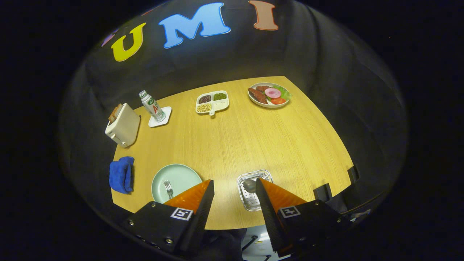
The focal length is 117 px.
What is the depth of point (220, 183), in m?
0.32
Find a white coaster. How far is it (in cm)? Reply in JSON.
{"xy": [167, 111], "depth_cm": 55.5}
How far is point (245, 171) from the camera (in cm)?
34.2
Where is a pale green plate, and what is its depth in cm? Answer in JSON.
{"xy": [180, 175], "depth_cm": 33.0}
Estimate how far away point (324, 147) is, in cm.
35.5
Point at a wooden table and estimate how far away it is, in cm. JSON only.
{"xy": [254, 140], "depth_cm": 40.9}
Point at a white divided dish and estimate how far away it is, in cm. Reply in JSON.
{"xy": [212, 102], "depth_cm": 55.7}
